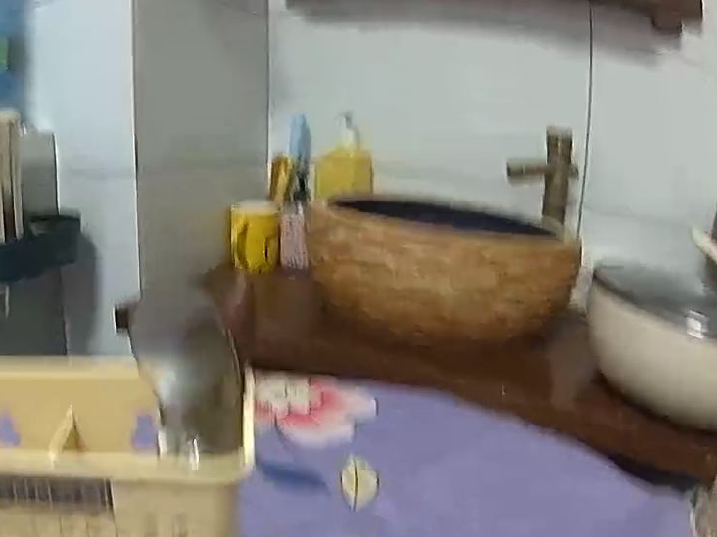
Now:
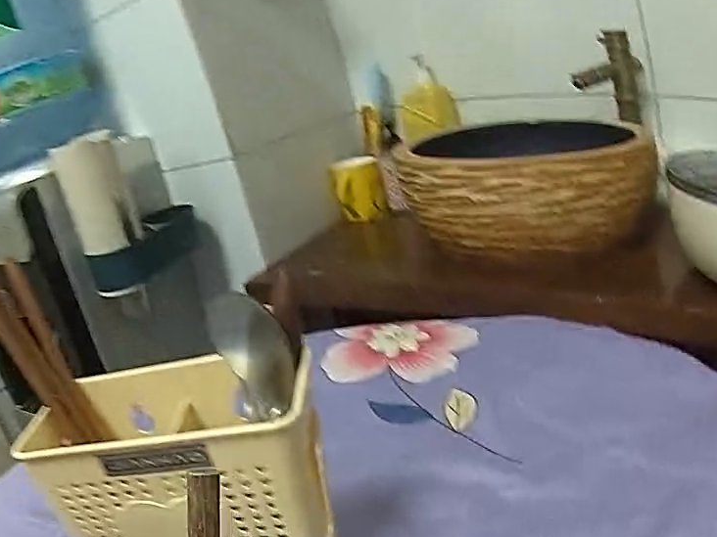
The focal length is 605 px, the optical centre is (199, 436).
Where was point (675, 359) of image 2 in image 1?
[592, 461]
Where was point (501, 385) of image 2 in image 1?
[405, 463]
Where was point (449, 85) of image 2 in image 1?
[371, 151]
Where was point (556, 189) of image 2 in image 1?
[479, 273]
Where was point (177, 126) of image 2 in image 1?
[88, 130]
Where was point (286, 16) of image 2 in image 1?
[229, 45]
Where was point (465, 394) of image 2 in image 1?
[366, 467]
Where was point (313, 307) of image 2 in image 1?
hidden
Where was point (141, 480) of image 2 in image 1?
[2, 512]
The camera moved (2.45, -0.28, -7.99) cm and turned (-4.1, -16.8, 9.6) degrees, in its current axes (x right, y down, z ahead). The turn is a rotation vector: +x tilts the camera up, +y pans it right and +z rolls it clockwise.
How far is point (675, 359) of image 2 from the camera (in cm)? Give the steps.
Same point in image 1: (592, 461)
Lens distortion: too large to triangulate
Depth ≈ 40.1 cm
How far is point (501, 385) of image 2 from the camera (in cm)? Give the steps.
Same point in image 1: (405, 463)
Lens distortion: too large to triangulate
Depth ≈ 46.1 cm
